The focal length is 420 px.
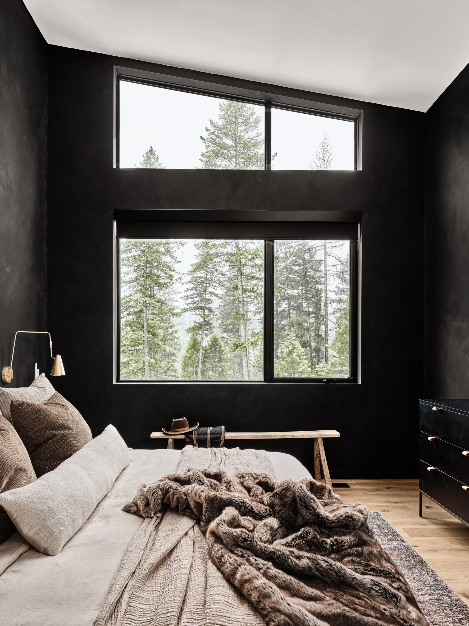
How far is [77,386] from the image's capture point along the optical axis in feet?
11.9

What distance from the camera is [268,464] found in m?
2.16

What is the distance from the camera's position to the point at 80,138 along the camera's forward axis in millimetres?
3688

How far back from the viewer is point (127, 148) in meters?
3.83

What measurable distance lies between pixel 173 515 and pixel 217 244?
266 cm

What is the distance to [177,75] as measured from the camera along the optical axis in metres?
3.77

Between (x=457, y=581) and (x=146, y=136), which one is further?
(x=146, y=136)

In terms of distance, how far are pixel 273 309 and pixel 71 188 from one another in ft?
6.75

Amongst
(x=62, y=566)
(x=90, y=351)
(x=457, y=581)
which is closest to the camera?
(x=62, y=566)

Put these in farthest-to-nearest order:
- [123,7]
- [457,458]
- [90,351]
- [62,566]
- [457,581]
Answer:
[90,351] > [123,7] > [457,458] > [457,581] > [62,566]

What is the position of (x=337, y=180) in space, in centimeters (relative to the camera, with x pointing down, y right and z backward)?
(-117, 91, -374)

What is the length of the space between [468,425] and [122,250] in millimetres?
2965

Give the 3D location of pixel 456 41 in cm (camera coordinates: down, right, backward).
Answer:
(-183, 149, -286)

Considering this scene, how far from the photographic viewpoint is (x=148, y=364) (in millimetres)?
3787

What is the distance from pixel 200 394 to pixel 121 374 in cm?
74

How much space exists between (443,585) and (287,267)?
100 inches

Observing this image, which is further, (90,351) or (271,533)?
(90,351)

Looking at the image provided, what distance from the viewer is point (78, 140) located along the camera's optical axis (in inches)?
145

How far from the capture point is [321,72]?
3.42 meters

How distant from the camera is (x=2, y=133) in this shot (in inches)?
114

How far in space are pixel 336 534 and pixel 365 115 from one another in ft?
11.7

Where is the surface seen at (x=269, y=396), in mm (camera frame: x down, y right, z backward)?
(722, 304, -3664)

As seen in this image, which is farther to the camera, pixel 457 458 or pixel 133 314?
pixel 133 314
